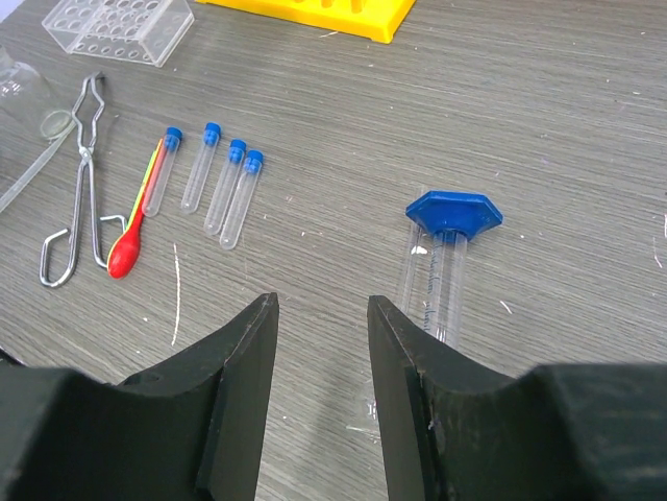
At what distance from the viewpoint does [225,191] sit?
1.062 feet

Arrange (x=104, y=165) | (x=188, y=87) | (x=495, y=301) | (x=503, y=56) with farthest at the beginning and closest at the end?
(x=188, y=87) → (x=104, y=165) → (x=503, y=56) → (x=495, y=301)

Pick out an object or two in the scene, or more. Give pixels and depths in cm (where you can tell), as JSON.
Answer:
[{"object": "glass flask", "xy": [16, 90]}, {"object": "clear plastic tube block", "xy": [118, 22]}, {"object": "red-orange stick", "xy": [130, 245], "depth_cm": 31.0}]

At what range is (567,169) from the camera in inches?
11.10

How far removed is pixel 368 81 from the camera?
0.351 meters

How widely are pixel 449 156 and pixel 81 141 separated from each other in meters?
0.322

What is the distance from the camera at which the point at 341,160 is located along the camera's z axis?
0.320 m

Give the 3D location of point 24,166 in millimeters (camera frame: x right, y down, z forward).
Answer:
(-287, -84, 383)

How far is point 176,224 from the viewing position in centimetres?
32.2

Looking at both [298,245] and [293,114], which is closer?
[298,245]

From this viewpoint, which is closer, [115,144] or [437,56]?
[437,56]

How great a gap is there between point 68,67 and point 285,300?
38.0 centimetres

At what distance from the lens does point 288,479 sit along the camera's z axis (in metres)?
0.231

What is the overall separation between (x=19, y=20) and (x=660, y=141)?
681mm

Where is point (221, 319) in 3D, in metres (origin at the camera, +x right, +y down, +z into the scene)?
(-0.073, 0.044, 0.280)

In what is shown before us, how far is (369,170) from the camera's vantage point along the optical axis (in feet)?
1.021

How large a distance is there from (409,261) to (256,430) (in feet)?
0.616

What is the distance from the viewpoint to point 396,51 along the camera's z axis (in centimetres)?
36.1
